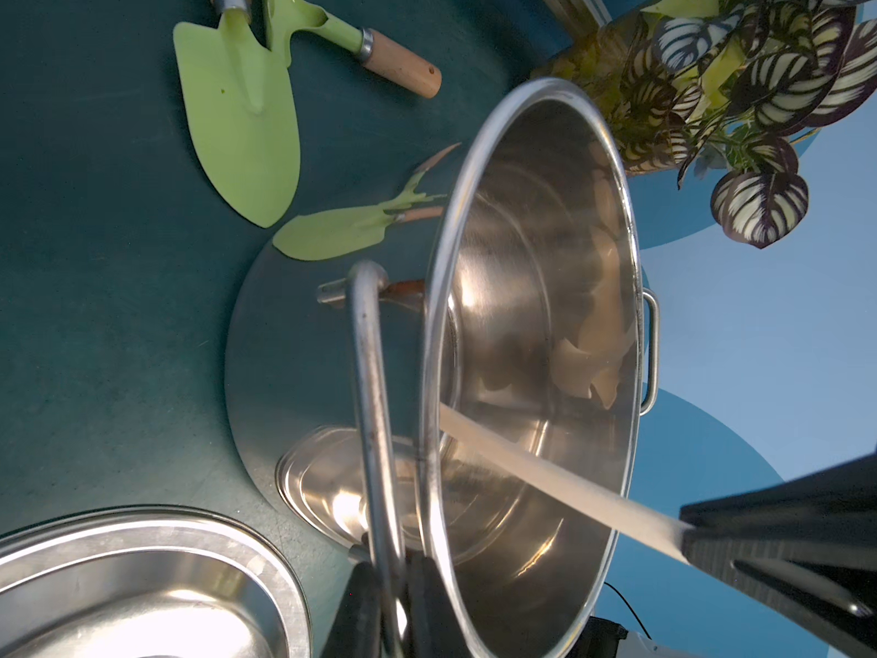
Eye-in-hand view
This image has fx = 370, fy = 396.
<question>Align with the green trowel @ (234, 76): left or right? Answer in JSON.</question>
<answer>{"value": "left"}</answer>
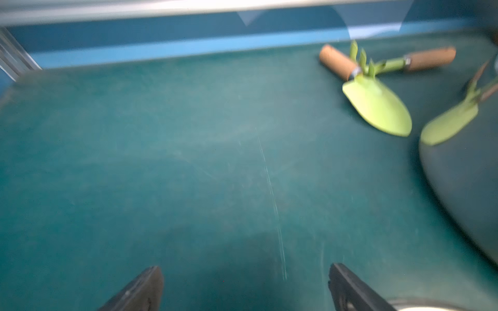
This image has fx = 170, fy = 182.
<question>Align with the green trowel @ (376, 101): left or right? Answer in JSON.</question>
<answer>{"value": "right"}</answer>
